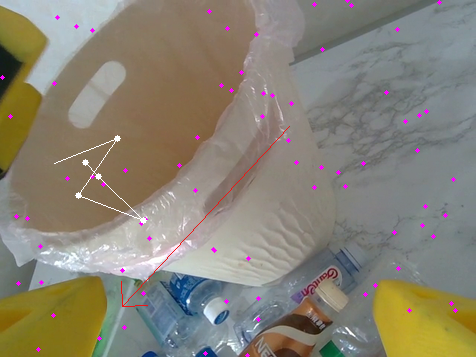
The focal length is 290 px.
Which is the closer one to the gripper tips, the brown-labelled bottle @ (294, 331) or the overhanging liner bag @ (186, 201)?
the overhanging liner bag
